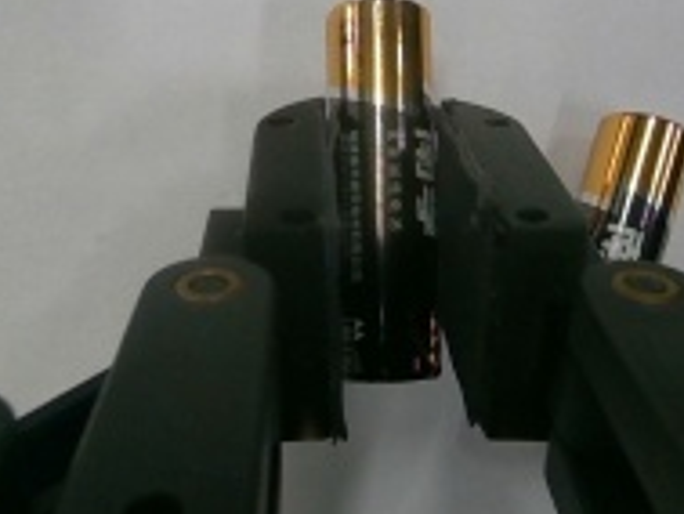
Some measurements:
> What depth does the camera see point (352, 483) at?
117 mm
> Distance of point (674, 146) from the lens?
115 mm
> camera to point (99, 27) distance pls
121 mm
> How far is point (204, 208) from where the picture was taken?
119 mm
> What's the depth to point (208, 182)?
120 mm
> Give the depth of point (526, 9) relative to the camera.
126 mm
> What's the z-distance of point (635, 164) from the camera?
114 mm
